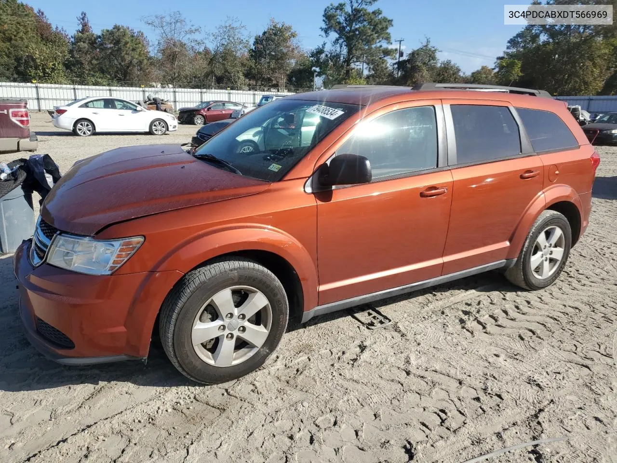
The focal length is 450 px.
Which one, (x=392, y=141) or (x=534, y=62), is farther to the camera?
(x=534, y=62)

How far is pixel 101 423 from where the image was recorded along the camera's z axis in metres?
2.47

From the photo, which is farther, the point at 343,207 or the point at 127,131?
the point at 127,131

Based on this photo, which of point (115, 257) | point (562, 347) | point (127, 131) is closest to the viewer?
point (115, 257)

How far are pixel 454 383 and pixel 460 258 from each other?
112 cm

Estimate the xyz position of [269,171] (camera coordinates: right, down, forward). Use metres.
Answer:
(-0.26, -0.40, 3.00)

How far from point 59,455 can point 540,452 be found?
8.14 feet

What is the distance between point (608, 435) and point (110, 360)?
2.83 metres

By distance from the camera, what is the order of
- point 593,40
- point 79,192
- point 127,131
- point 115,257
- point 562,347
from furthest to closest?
point 593,40 > point 127,131 > point 562,347 > point 79,192 > point 115,257

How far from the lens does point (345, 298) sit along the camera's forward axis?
3.22m

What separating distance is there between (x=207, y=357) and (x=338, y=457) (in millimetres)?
972

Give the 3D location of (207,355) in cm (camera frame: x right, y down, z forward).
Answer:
(-62, 76, 274)

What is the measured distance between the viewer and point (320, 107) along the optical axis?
3.45 m

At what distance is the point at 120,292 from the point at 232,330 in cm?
70

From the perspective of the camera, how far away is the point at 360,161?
2.78 metres

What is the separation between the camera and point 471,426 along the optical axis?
2541 mm

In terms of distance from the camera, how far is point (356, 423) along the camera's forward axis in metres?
2.53

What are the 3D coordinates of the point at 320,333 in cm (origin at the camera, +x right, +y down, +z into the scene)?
(9, 79, 347)

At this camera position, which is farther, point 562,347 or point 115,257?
point 562,347

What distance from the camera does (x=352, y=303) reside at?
3.27 m

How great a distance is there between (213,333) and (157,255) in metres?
0.60

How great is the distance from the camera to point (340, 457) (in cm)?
229

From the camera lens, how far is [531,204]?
3930mm
